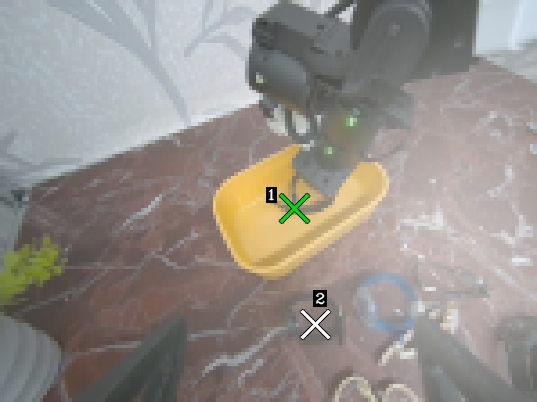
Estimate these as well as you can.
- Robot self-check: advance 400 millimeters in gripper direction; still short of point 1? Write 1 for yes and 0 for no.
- 0
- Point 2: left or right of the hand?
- right
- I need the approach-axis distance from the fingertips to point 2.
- 130 millimeters
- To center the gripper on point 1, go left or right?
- left
